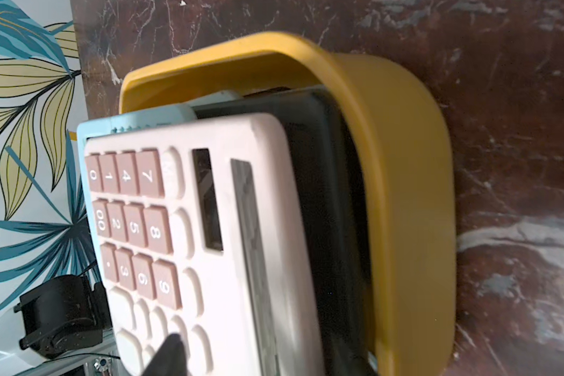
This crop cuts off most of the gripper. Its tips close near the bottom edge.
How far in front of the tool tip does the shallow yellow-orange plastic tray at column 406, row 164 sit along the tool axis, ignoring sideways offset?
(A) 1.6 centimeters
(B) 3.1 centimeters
B

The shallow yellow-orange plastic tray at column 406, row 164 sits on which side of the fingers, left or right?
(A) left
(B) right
B

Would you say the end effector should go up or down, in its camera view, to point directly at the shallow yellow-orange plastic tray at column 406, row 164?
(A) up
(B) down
A

